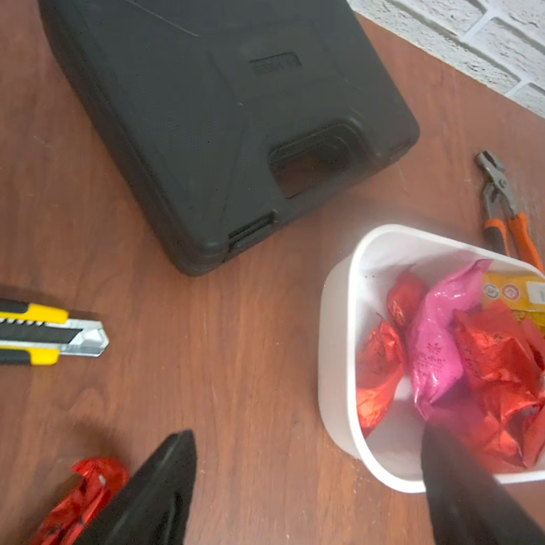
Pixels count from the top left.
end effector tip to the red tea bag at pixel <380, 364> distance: 19.3 centimetres
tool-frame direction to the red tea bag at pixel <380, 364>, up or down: down
